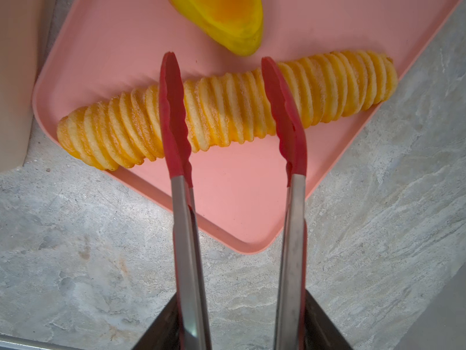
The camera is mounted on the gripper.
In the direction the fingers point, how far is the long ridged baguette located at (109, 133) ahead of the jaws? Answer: 10.0 cm
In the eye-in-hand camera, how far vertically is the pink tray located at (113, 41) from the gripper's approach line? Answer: Up by 11.6 cm
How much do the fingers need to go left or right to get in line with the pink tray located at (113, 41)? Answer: Left by 11.3 cm
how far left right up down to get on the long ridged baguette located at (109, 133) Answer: Left by 11.0 cm, up by 5.2 cm
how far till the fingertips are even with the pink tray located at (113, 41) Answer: 14.2 cm
